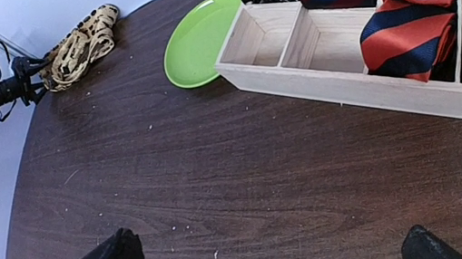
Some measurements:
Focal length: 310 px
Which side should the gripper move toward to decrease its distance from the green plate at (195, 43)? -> left
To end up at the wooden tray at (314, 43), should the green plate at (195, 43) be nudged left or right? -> right
